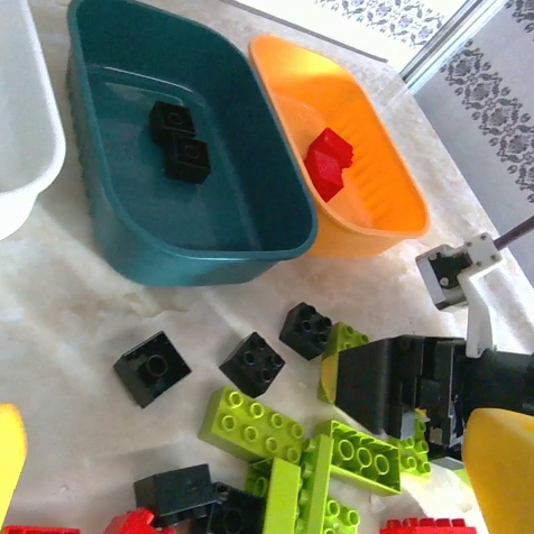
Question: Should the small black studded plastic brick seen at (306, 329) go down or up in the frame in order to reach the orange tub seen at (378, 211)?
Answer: Up.

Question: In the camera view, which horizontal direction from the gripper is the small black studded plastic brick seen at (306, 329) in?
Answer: Right.

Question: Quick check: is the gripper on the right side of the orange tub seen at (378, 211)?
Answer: No.

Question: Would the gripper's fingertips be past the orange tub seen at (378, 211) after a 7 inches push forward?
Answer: No.

